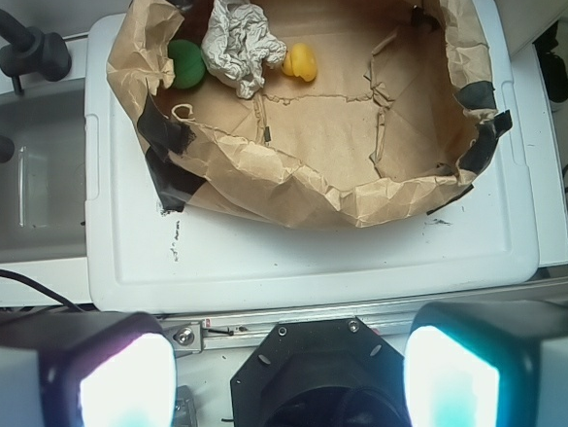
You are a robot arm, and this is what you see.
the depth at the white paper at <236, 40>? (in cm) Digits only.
27.2
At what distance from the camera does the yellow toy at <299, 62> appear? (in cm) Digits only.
28.6
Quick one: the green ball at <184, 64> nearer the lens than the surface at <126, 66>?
nope
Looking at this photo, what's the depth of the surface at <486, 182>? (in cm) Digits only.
28.9
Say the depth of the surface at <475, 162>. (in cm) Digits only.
18.7
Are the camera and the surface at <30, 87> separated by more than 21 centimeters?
yep
